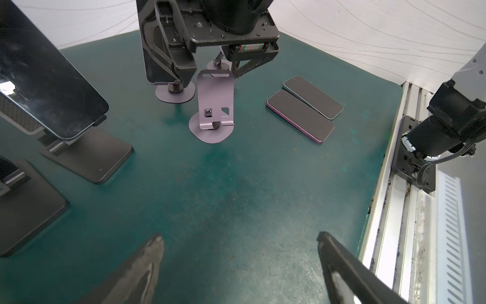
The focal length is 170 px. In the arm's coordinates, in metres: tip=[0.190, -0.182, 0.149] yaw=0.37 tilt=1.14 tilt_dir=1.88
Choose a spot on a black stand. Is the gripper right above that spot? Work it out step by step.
Black stand: at (46, 205)
Going straight down, the gripper lands at: (223, 269)
Offset right in the image ≈ -0.226 m
Offset up in the image ≈ 0.062 m
Image right, in the arm's axes = (cos(yaw), sin(yaw)) = (cos(0.37), sin(0.37)) = (0.932, 0.362)
Image up, in the arm's axes = (-sin(yaw), cos(yaw)) = (-0.362, 0.932)
Move = offset right × image right + offset up × image up = -0.226 × (0.932, 0.362) + 0.062 × (-0.362, 0.932) = (-0.233, -0.024) m
Goal = tip + move = (0.190, -0.182) + (-0.233, -0.024) = (-0.043, -0.206) m
Distance to move = √((-0.233)² + (-0.024)²) = 0.234 m
Lined up (within 0.02 m)? 0.234 ≥ 0.02, so no
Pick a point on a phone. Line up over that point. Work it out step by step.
Phone: at (291, 109)
Going straight down, the gripper lands at: (223, 269)
Offset right in the image ≈ 0.138 m
Offset up in the image ≈ 0.278 m
Image right, in the arm's axes = (cos(yaw), sin(yaw)) = (cos(0.37), sin(0.37)) = (0.932, 0.362)
Image up, in the arm's axes = (-sin(yaw), cos(yaw)) = (-0.362, 0.932)
Move = offset right × image right + offset up × image up = 0.138 × (0.932, 0.362) + 0.278 × (-0.362, 0.932) = (0.028, 0.309) m
Goal = tip + move = (0.190, -0.182) + (0.028, 0.309) = (0.218, 0.127) m
Distance to move = √(0.028² + 0.309²) = 0.310 m
Already lined up (within 0.02 m)? 0.310 ≥ 0.02, so no
